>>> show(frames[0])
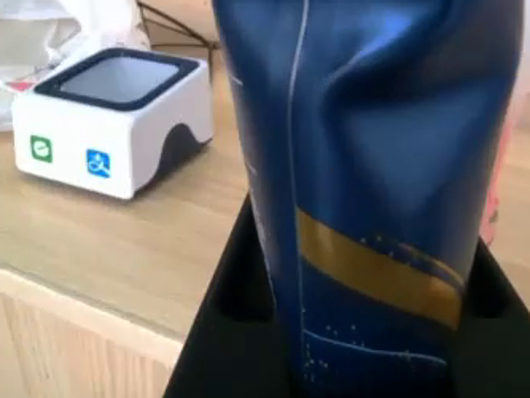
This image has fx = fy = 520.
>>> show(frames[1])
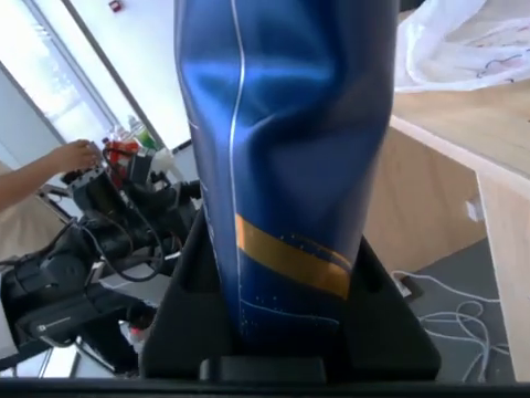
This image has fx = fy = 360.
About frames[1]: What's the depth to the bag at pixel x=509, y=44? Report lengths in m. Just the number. 0.436
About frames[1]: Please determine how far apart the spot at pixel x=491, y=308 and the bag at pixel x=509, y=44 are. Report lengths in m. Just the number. 1.001
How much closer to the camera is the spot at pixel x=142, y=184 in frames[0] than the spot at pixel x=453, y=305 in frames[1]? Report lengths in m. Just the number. 0.912
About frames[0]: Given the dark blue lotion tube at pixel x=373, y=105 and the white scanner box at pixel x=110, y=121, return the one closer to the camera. dark blue lotion tube
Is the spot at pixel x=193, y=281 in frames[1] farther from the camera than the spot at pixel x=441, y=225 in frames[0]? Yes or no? yes
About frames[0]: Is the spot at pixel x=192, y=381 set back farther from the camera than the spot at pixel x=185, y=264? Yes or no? no
